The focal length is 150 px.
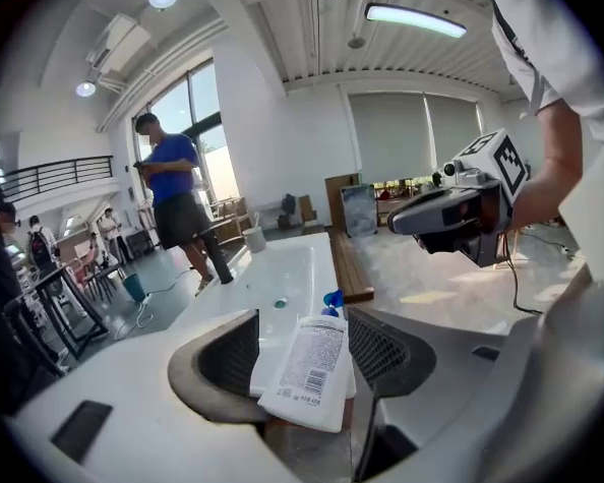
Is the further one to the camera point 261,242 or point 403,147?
point 403,147

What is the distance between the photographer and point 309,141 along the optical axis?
249.7 cm

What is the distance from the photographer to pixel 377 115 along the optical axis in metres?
2.289

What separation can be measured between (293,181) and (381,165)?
1803 millimetres

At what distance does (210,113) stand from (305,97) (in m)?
2.141

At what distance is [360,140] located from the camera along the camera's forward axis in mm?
2505

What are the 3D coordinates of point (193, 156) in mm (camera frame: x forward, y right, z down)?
(943, -833, -650)

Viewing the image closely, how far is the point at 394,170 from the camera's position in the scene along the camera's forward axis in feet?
8.806

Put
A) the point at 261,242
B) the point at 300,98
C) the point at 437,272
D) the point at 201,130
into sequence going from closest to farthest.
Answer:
the point at 261,242 < the point at 437,272 < the point at 300,98 < the point at 201,130

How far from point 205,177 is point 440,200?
403.4cm

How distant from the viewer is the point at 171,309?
113.4cm

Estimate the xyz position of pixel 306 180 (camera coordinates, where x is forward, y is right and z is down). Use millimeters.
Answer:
(2769, 85, -1152)

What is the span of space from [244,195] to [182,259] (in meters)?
1.667

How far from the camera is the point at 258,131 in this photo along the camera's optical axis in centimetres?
243.2

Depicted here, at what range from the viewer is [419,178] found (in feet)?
8.876

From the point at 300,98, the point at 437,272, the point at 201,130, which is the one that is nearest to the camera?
the point at 437,272

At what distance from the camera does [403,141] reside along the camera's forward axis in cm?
244.2

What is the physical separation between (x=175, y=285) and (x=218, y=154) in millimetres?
2839

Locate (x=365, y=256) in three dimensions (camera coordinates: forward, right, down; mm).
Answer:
(1905, 824, 202)

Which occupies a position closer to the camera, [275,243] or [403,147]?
[275,243]

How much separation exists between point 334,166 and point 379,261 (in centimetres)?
192.5

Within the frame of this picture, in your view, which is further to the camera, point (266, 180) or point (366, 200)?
point (266, 180)

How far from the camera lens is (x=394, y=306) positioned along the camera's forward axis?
1.104m
